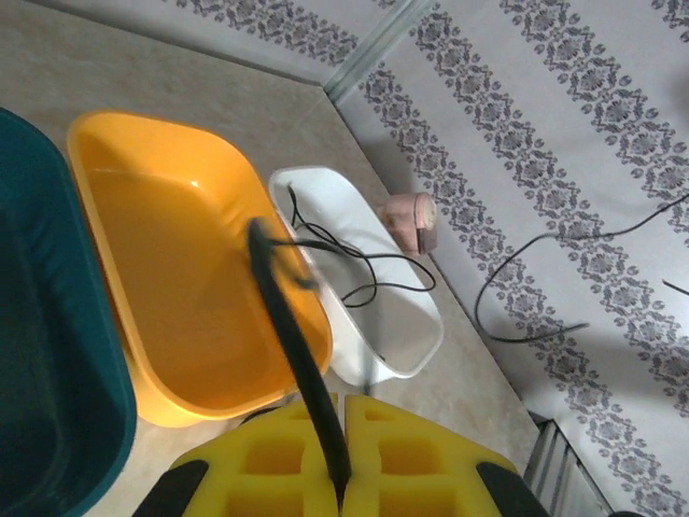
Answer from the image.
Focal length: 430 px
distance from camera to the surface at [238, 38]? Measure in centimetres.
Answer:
61.7
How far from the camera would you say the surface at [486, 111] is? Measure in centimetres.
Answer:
70.7
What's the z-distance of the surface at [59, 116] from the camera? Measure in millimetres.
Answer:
361
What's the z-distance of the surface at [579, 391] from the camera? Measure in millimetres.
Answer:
689
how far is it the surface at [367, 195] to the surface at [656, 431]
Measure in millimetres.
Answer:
571
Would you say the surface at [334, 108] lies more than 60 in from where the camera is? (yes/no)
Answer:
No
